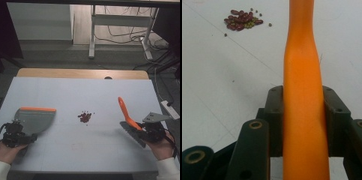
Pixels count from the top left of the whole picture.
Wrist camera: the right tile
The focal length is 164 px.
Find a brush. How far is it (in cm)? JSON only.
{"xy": [303, 112], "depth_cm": 8.4}
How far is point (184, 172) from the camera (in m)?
0.051
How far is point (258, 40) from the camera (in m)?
0.254
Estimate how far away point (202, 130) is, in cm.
17.9
